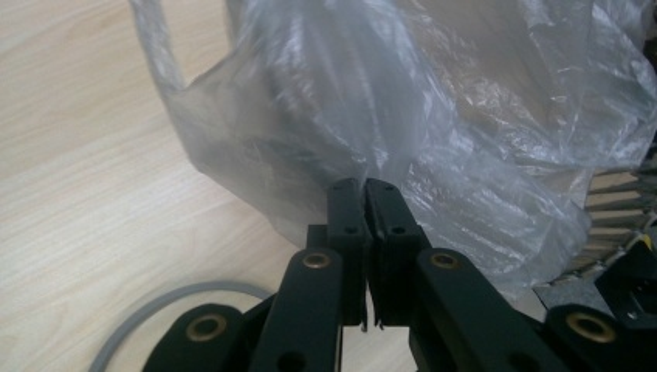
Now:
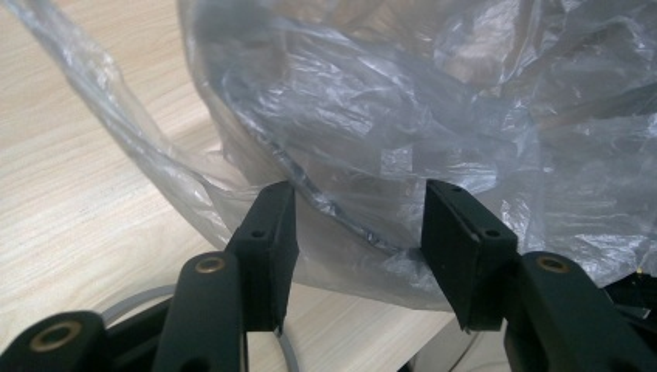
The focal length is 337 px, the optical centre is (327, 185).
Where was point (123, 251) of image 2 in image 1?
[160, 251]
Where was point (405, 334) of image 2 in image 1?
hidden
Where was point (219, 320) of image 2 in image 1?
on the gripper
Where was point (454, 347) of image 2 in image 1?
hidden
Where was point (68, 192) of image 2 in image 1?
[112, 196]
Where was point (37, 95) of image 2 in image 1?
[86, 107]
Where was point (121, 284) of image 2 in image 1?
[158, 281]
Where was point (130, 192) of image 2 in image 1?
[167, 196]
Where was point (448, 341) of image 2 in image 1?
hidden
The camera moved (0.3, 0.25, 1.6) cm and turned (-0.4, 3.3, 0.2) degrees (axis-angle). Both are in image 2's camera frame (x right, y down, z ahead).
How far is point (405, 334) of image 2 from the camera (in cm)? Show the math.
In image 1: hidden, so can't triangulate
Estimated depth ≈ 36.2 cm
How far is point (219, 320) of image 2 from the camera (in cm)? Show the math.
In image 1: it moves with the camera, so can't triangulate
Estimated depth ≈ 5.4 cm
